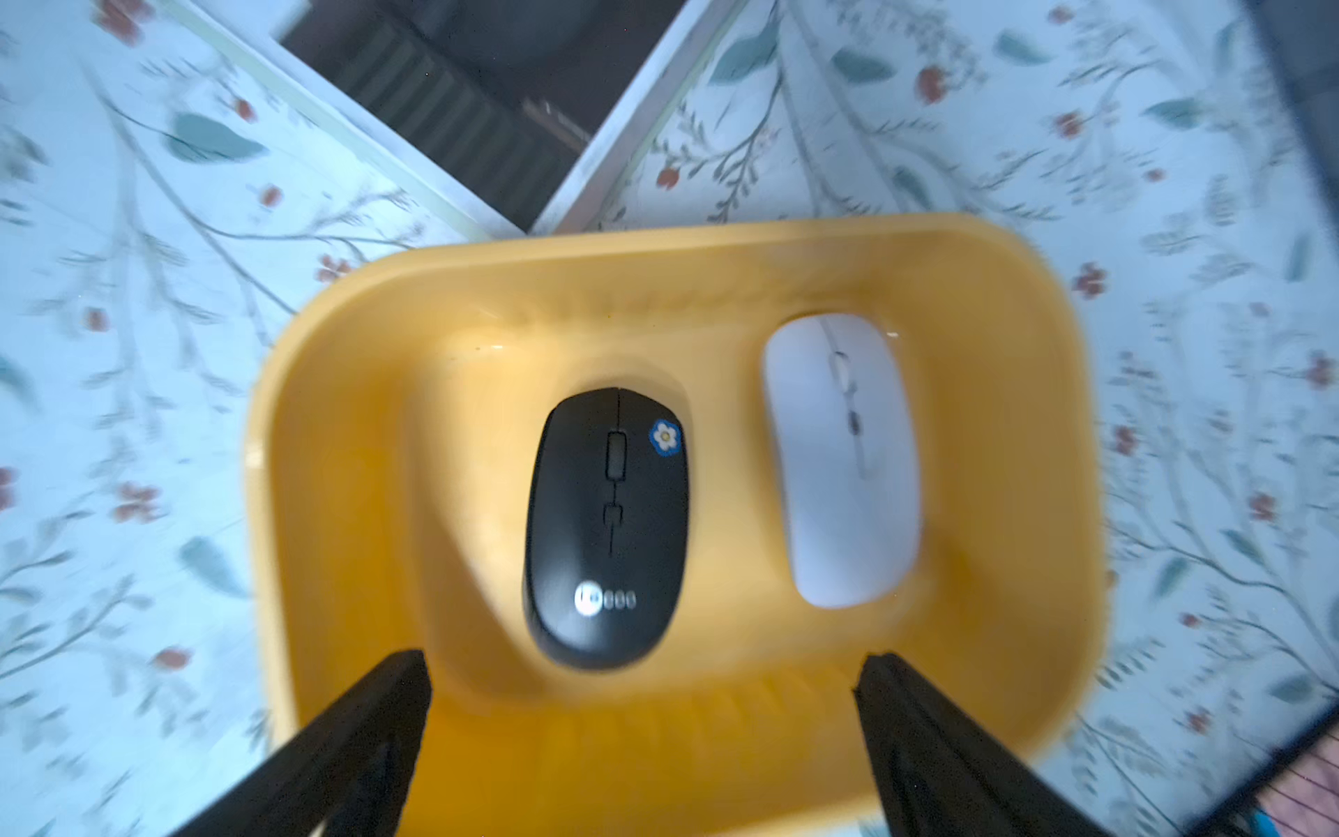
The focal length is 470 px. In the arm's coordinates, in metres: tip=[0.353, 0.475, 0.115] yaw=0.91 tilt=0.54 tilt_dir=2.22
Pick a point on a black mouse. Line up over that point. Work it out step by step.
Black mouse: pixel (608, 529)
Where the gripper would land: (625, 584)
Gap right in the picture ≈ -0.006 m
Gap up in the picture ≈ 0.016 m
Picture right, in the arm's axes = (cos(yaw), sin(yaw)) = (cos(0.91), sin(0.91)) = (0.614, 0.790)
Picture up, in the arm's axes = (-sin(yaw), cos(yaw)) = (-0.790, 0.614)
Move = gap right × picture right + gap up × picture up = -0.006 × (0.614, 0.790) + 0.016 × (-0.790, 0.614) = (-0.016, 0.005) m
Target = tip + move = (0.353, 0.475) + (-0.016, 0.005) = (0.337, 0.480) m
Length of the move = √((-0.016)² + 0.005²) = 0.017 m
Lined up already (within 0.02 m)? 0.017 < 0.02, so yes
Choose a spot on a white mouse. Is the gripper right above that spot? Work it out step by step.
White mouse: pixel (844, 464)
Where the gripper would land: (625, 584)
Gap right in the picture ≈ 0.084 m
Gap up in the picture ≈ 0.036 m
Picture right, in the arm's axes = (cos(yaw), sin(yaw)) = (cos(0.91), sin(0.91)) = (0.614, 0.790)
Picture up, in the arm's axes = (-sin(yaw), cos(yaw)) = (-0.790, 0.614)
Move = gap right × picture right + gap up × picture up = 0.084 × (0.614, 0.790) + 0.036 × (-0.790, 0.614) = (0.023, 0.088) m
Target = tip + move = (0.353, 0.475) + (0.023, 0.088) = (0.376, 0.563) m
Length of the move = √(0.023² + 0.088²) = 0.091 m
Lined up (within 0.02 m)? 0.091 ≥ 0.02, so no
